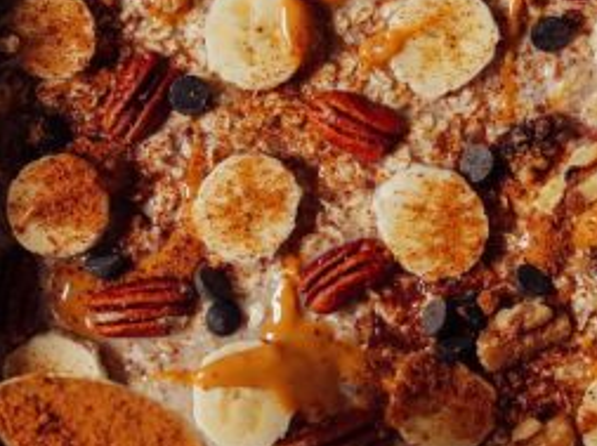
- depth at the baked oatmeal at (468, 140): 614 mm.
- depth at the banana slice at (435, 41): 609 mm.
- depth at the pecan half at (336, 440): 603 mm.
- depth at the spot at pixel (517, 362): 611 mm.
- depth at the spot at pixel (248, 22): 609 mm.
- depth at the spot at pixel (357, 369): 613 mm.
